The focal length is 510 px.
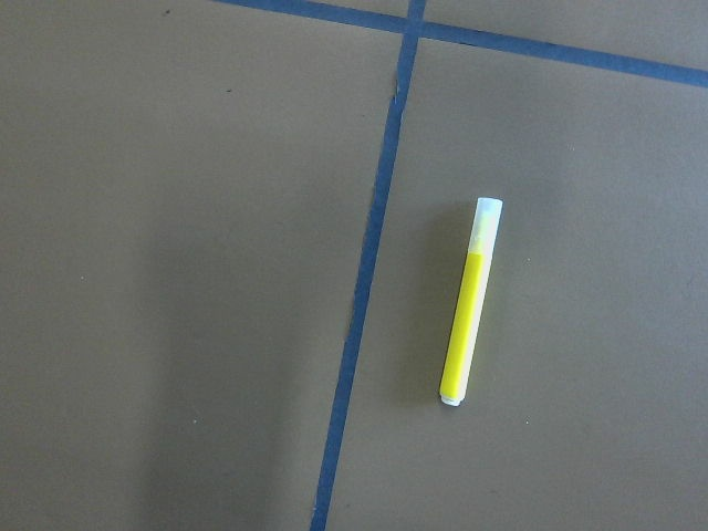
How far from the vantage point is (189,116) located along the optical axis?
1.098 feet

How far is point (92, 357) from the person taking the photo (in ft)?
1.121

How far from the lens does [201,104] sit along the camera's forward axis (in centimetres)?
33.4

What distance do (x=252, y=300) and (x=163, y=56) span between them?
0.170 metres

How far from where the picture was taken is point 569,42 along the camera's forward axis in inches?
12.81

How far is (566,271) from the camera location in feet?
1.082

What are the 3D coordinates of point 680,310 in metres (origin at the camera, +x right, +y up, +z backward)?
(0.209, -0.030, -0.328)

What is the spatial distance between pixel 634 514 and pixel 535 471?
7.0 centimetres

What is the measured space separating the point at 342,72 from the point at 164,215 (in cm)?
14.9

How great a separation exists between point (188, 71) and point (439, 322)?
0.232m

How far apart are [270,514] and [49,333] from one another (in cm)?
19.1

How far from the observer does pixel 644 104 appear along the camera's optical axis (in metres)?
0.325

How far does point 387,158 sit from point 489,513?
0.242 meters

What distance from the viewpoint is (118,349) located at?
1.118 ft

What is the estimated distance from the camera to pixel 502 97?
0.328 metres

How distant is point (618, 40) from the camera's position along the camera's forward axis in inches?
12.77

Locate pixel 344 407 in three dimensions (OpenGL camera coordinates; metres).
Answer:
(-0.007, -0.095, -0.337)

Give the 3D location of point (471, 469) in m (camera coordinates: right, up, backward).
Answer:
(0.076, -0.135, -0.336)
